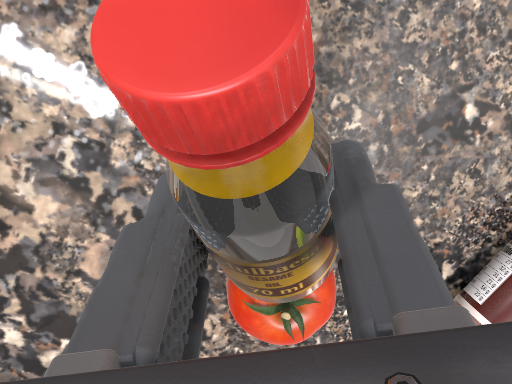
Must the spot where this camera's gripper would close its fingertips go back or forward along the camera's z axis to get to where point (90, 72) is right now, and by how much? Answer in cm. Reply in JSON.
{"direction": "forward", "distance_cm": 9.5}

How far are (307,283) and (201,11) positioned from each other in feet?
0.32

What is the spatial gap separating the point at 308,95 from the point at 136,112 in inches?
1.26

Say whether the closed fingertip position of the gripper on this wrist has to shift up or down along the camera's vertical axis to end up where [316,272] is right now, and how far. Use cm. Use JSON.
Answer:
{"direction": "down", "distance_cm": 2.5}

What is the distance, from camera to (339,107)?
28.0 cm

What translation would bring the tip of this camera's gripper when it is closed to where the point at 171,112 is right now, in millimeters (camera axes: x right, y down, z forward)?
(-16, -13, -81)

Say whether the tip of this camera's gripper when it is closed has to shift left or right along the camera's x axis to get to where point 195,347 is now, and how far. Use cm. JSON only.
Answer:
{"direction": "left", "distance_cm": 1.8}

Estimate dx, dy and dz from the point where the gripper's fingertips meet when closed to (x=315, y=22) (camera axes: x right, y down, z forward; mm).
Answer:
(30, -94, 108)

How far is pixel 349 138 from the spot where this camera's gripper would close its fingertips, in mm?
148

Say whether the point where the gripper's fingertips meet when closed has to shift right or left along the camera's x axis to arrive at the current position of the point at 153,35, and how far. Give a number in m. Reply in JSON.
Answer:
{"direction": "left", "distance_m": 0.020}

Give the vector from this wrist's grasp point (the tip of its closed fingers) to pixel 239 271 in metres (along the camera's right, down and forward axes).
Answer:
(-0.008, 0.022, -0.019)

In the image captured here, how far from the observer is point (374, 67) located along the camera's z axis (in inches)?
10.86

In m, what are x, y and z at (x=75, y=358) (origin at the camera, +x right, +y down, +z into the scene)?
(-0.032, 0.029, 0.084)

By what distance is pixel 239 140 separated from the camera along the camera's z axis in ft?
0.26

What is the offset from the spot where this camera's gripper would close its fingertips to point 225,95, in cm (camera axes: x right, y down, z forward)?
(-0.8, -1.5, -8.4)

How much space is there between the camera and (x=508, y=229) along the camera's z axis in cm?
33.4

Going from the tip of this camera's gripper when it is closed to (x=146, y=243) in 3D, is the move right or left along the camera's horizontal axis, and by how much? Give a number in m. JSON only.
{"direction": "left", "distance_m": 0.029}

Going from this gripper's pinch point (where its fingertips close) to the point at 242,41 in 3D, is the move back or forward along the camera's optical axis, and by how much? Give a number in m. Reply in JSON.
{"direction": "back", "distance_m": 0.081}

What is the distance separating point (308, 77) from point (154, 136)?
0.095 ft

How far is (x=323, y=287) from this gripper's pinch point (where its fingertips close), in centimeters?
12.6
